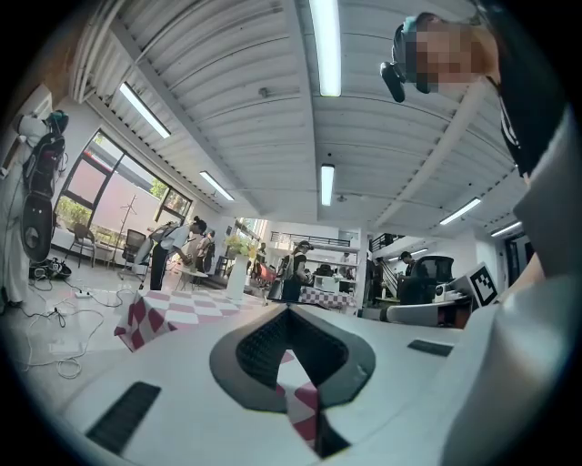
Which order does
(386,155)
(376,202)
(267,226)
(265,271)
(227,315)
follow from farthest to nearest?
(267,226) > (265,271) > (376,202) > (386,155) > (227,315)

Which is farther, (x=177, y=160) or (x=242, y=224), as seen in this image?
(x=242, y=224)

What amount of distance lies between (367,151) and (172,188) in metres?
5.137

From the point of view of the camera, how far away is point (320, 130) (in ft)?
5.679

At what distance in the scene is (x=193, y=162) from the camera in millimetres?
2785

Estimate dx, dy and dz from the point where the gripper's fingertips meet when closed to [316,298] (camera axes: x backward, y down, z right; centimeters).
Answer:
(-196.1, 102.6, 39.1)

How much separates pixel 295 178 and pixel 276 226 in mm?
3180

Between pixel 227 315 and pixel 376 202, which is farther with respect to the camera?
pixel 376 202

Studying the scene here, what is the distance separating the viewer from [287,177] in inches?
115.31

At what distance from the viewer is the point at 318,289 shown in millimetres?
2177

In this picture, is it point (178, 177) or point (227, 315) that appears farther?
point (178, 177)

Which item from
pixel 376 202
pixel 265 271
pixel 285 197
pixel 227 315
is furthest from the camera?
pixel 265 271

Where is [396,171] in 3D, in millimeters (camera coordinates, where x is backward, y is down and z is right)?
(-2031, -1106, 1940)

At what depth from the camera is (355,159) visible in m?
2.089

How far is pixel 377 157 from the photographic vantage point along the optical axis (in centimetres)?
189.2

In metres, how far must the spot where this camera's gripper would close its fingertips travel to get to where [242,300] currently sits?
0.684

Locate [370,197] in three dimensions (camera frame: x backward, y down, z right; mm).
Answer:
(-2792, -781, 1787)

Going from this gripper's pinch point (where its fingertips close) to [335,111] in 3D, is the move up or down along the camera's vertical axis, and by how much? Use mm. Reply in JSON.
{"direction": "up", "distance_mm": 1620}

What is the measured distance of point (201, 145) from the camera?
2.029 meters

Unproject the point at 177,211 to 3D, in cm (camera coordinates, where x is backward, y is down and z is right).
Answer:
(-369.8, -65.4, -371.1)

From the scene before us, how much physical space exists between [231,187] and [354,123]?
3262 millimetres

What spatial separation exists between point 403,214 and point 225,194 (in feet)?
15.997

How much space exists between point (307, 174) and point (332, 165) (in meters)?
0.865

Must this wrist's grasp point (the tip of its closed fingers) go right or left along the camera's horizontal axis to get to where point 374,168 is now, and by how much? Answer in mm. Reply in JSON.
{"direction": "right", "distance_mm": 1505}

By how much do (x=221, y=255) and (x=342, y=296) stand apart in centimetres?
495.4

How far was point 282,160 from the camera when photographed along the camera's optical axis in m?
2.474

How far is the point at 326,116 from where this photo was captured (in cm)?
149.2
